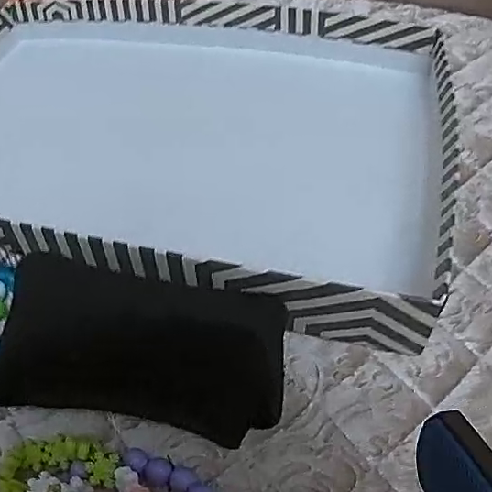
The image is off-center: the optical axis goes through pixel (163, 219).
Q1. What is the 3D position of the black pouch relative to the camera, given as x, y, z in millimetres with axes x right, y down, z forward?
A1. 7, 34, 184

